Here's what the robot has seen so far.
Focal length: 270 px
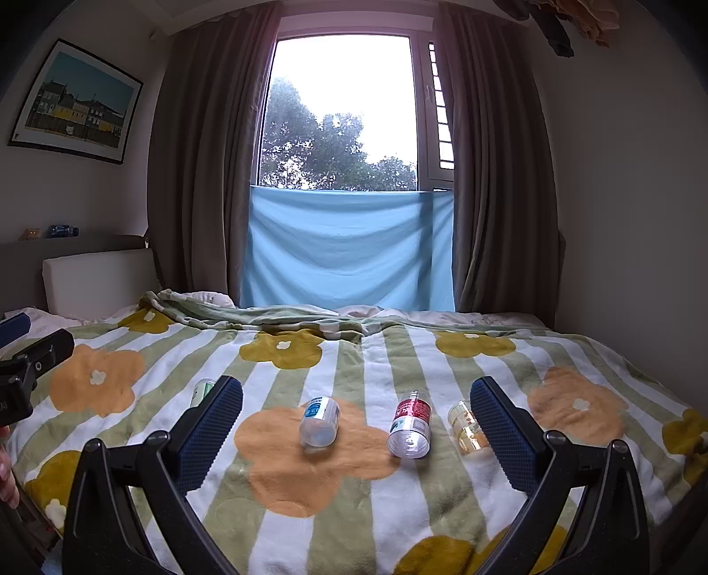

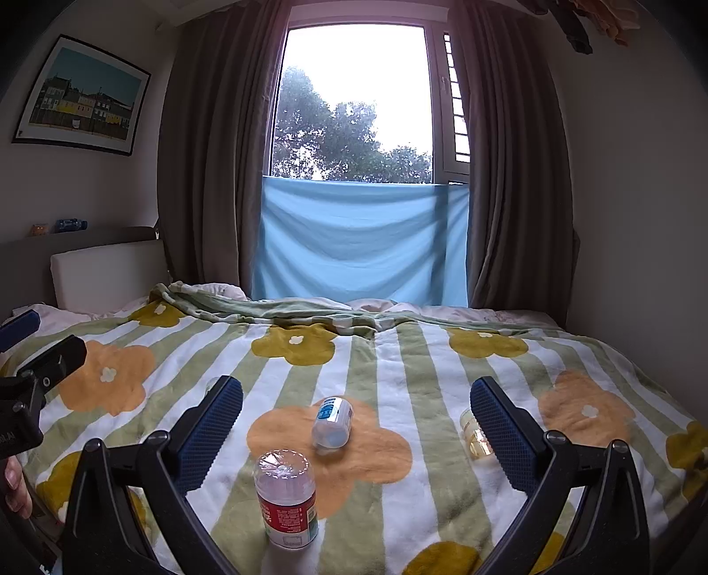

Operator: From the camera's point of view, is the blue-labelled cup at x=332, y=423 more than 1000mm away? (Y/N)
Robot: N
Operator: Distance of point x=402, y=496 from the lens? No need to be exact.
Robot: About 298mm
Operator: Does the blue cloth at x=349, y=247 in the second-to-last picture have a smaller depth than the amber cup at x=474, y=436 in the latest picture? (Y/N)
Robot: N
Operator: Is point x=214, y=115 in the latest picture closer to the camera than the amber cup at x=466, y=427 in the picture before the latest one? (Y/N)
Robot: N
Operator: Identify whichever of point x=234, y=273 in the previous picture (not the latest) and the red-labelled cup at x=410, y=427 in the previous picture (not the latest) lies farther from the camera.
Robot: Point x=234, y=273 in the previous picture (not the latest)
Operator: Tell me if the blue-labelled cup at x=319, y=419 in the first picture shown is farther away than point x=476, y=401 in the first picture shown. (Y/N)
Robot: Y
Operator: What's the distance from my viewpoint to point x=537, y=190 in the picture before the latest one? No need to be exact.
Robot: About 1052mm
